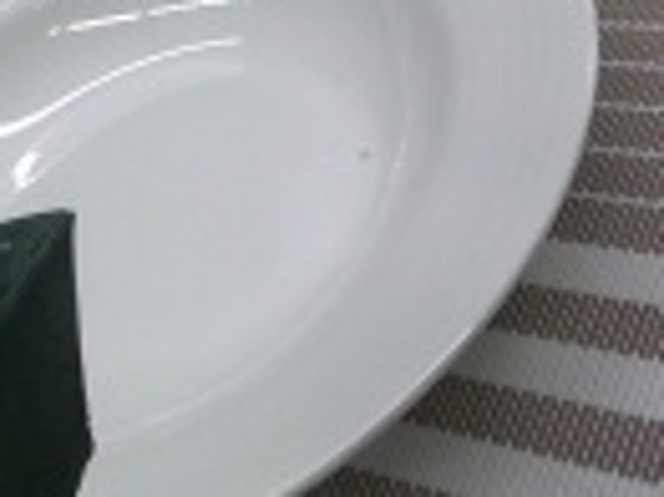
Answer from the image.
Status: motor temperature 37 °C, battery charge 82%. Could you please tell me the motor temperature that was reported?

The reported motor temperature is 37 °C.

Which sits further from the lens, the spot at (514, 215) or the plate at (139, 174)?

The plate at (139, 174).

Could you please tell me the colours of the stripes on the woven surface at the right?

Brown and white

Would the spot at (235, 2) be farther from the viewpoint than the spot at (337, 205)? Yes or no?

Yes.

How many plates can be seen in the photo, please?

There is one plate in view.

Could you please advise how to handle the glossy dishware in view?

Grip the rim gently

